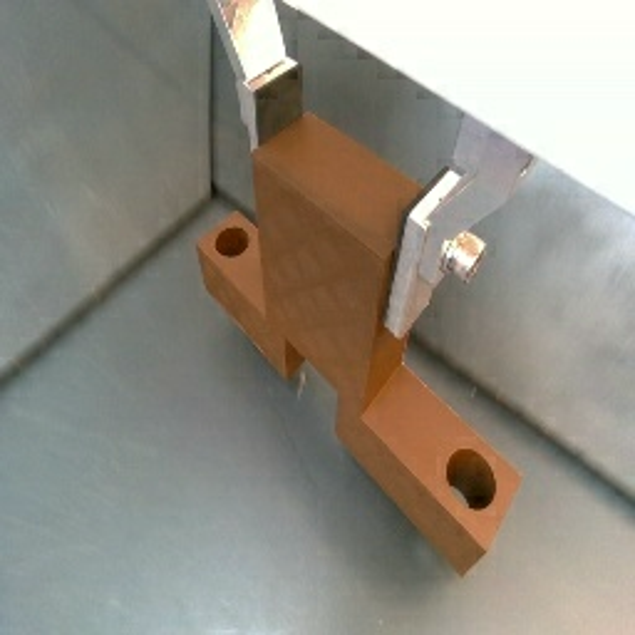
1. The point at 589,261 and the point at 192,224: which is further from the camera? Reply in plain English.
Comparing the point at 192,224 and the point at 589,261, the more distant object is the point at 192,224.
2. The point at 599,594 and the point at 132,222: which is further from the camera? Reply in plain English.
Comparing the point at 132,222 and the point at 599,594, the more distant object is the point at 132,222.
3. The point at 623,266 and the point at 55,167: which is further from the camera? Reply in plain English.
Comparing the point at 55,167 and the point at 623,266, the more distant object is the point at 55,167.
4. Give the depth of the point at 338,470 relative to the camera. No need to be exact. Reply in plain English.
The z-distance from the camera to the point at 338,470 is 21 cm.
